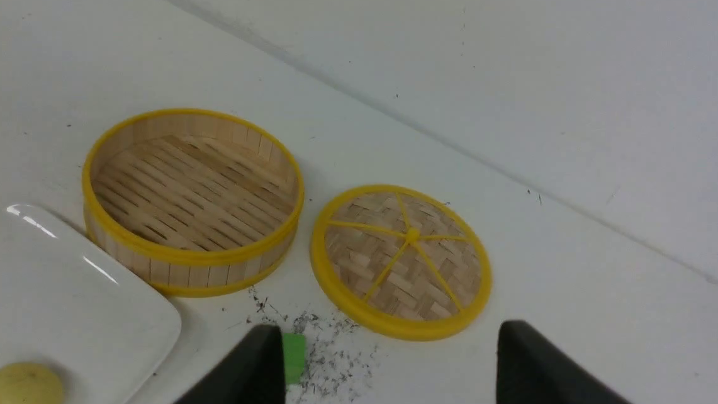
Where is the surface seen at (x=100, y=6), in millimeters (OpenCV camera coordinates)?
(-399, -301, 898)

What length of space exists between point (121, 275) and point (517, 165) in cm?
55.3

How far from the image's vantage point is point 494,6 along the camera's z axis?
28.41 inches

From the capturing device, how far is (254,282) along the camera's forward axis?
1.977 ft

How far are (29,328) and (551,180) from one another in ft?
2.179

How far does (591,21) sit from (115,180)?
57.2 cm

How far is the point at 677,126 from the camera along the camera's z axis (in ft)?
2.291

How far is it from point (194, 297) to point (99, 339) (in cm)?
9.5

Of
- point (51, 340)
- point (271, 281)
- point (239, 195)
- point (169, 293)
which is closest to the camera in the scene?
point (51, 340)

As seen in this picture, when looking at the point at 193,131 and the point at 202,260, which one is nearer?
the point at 202,260

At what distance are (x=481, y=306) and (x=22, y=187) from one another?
514mm

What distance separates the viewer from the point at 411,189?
74.1 centimetres

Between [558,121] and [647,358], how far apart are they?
31.7cm

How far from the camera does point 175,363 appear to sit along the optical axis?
0.521 meters

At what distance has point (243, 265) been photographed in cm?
56.5

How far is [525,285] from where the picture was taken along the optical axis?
694mm

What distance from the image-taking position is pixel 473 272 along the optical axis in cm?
65.7

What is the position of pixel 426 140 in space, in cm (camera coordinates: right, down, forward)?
(10.1, -9.2, 85.9)

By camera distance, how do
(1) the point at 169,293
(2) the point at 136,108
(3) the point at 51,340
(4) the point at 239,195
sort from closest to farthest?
1. (3) the point at 51,340
2. (1) the point at 169,293
3. (4) the point at 239,195
4. (2) the point at 136,108

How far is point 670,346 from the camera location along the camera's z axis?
679 millimetres

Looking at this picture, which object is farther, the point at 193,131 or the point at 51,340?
the point at 193,131

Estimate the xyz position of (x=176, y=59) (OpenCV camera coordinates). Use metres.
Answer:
(-0.267, -0.209, 0.850)

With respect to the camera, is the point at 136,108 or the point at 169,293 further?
the point at 136,108
